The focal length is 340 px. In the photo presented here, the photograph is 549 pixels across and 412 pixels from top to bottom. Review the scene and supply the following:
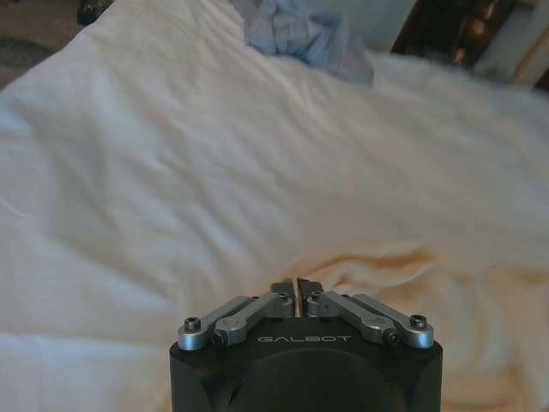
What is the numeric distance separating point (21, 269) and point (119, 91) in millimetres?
299

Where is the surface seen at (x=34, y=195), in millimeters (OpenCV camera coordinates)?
(-197, -12, 271)

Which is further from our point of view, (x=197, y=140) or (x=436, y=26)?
(x=436, y=26)

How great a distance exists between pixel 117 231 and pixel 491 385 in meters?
0.334

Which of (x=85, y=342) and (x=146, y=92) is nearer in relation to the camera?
(x=85, y=342)

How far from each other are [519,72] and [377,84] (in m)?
1.600

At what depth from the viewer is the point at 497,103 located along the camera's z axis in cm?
114.2

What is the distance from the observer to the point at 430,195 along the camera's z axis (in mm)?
560

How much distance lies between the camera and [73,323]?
0.208m

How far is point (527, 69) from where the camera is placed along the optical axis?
78.29 inches

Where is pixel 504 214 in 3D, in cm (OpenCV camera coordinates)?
(40.3, 0.6, 59.3)

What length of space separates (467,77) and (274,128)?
1.317 m

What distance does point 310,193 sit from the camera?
1.406ft

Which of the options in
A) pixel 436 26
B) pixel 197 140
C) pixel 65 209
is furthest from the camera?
pixel 436 26

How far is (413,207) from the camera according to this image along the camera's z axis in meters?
0.510

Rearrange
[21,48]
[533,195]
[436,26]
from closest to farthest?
[533,195] < [21,48] < [436,26]

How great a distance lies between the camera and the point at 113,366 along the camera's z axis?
198mm

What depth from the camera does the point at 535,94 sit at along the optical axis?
1.617 meters

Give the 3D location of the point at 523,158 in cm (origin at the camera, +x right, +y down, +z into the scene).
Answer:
(64.1, -13.6, 87.2)

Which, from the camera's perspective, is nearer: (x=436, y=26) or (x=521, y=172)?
(x=521, y=172)

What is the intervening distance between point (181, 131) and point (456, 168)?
53.9 cm

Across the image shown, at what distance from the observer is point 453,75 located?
4.431 ft

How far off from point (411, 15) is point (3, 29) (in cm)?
313.7
